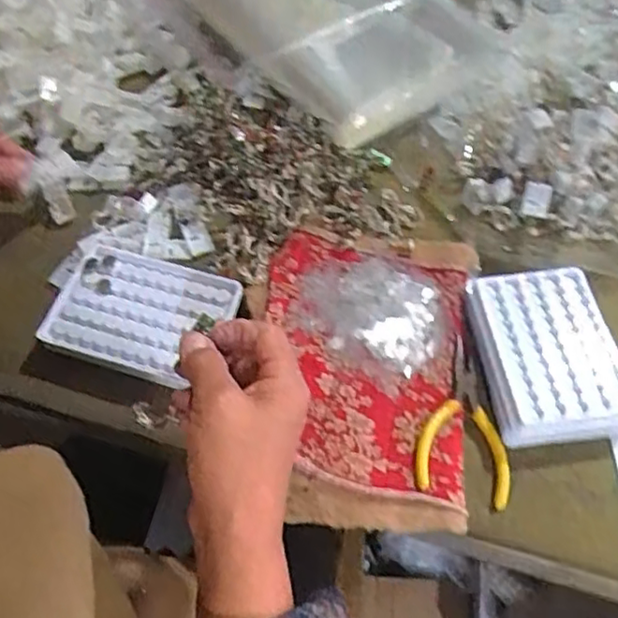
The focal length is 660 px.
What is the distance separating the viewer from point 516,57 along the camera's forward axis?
0.59m

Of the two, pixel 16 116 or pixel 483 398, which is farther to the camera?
pixel 16 116

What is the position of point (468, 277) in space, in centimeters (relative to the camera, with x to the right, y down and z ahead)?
(12.2, -2.4, 50.5)

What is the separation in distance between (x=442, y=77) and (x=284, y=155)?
0.17m

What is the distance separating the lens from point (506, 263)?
0.53m

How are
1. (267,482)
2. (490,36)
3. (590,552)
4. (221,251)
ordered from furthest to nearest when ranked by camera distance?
1. (490,36)
2. (221,251)
3. (590,552)
4. (267,482)

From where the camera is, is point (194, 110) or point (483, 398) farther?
point (194, 110)

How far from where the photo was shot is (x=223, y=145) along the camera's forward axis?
0.57 m

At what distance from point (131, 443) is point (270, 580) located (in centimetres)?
38.4

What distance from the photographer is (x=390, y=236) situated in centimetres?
53.8

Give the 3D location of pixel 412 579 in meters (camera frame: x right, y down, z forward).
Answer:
(0.140, 0.366, 0.895)

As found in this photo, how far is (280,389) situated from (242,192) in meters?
0.25

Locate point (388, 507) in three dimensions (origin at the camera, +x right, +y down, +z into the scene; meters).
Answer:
(0.052, 0.131, 0.433)

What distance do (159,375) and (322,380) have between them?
0.12m

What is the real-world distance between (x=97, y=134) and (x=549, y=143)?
39.3 centimetres

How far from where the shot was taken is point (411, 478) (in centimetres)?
44.7

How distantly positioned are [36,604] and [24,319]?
1.084 ft

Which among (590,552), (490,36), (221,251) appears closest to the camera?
(590,552)

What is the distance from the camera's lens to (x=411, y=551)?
91.0cm

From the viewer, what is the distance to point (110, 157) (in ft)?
1.91

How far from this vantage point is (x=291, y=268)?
52.2 cm

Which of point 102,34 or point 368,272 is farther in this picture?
point 102,34

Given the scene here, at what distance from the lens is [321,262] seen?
52.3cm
